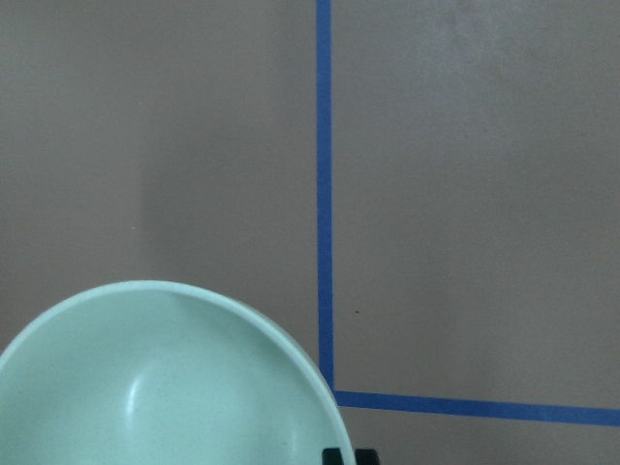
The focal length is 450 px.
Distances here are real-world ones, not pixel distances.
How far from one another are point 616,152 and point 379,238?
0.480 feet

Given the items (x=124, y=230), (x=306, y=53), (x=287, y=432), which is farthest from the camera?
(x=124, y=230)

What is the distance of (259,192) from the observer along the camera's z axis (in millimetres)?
306

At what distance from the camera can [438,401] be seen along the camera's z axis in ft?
0.917

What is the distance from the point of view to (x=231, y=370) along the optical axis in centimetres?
19.0

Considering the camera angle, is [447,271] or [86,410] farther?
[447,271]

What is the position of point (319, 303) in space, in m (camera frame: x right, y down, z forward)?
(0.006, 0.048, 0.297)

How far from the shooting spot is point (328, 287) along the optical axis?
29.6 cm

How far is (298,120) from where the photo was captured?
0.301 meters

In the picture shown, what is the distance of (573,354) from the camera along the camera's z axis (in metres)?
0.263

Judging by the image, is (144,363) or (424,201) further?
(424,201)

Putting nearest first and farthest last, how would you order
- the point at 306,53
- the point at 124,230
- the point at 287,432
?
the point at 287,432 < the point at 306,53 < the point at 124,230

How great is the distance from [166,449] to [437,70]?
25.7cm

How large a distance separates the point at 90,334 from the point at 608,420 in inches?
11.14

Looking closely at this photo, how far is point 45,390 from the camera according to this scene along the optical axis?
0.180m

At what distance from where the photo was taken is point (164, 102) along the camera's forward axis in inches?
12.71

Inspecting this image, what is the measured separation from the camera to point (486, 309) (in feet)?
0.899

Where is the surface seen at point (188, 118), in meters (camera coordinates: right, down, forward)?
(-0.087, -0.080, 0.319)

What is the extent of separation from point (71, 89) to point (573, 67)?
0.347m

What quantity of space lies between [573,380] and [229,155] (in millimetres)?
259

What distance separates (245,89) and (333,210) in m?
0.105

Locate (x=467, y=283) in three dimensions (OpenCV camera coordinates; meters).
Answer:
(0.097, 0.032, 0.277)

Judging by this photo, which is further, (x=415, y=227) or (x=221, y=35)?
(x=221, y=35)
